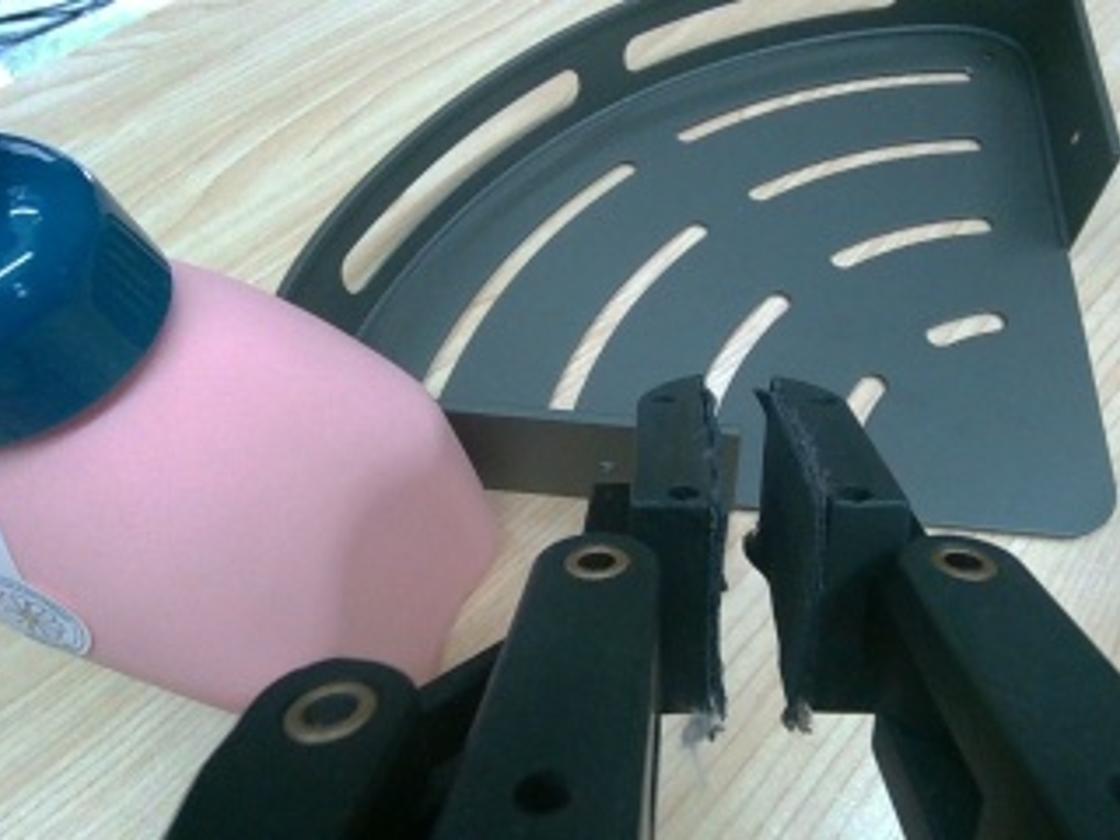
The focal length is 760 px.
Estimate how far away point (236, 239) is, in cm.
26.5
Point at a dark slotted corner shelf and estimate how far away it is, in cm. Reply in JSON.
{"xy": [904, 299], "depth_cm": 23.8}
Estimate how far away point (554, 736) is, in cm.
5.3
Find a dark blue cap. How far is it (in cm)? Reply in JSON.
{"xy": [22, 299], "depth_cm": 8.3}
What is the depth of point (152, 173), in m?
0.286
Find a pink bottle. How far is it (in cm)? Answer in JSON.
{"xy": [218, 509], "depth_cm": 10.8}
